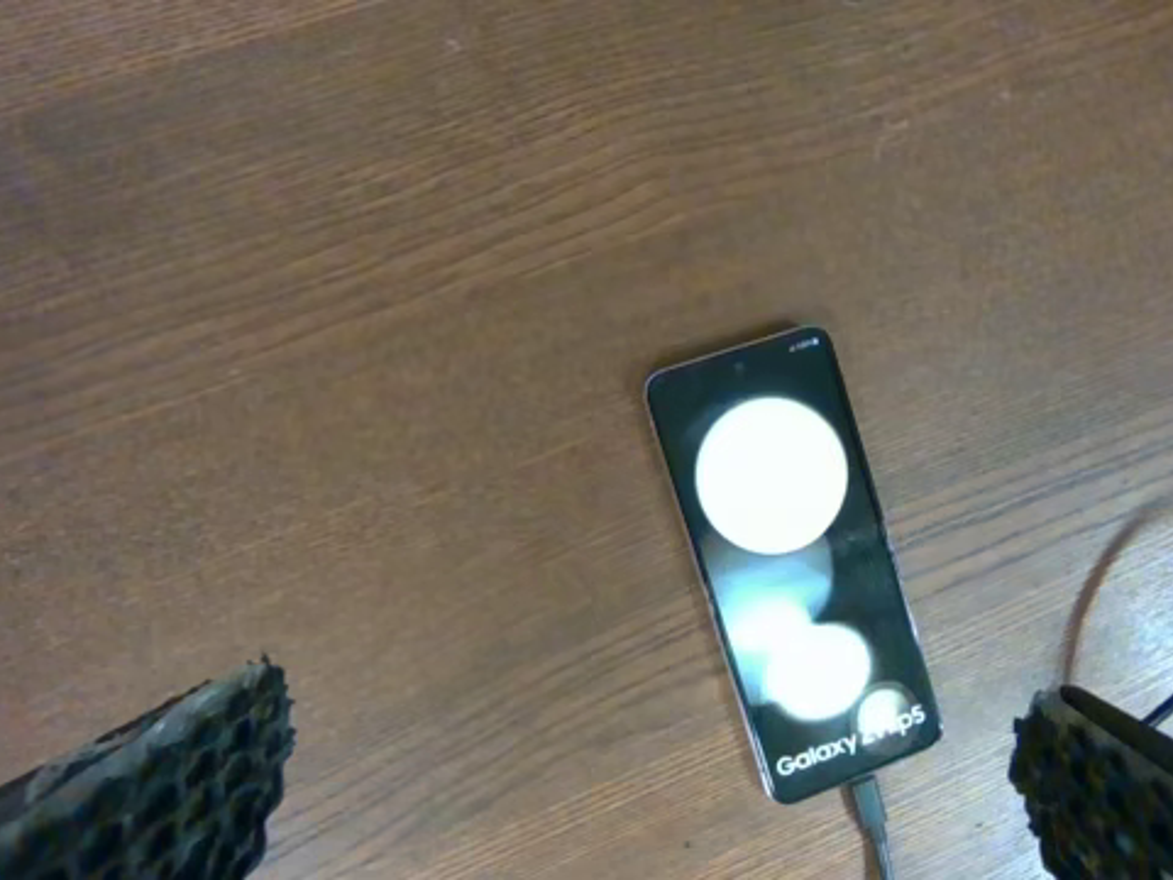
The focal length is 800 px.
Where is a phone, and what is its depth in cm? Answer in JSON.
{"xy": [749, 404], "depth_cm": 28.4}
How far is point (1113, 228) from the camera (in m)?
0.31
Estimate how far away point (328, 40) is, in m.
0.27
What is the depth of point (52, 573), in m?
0.26
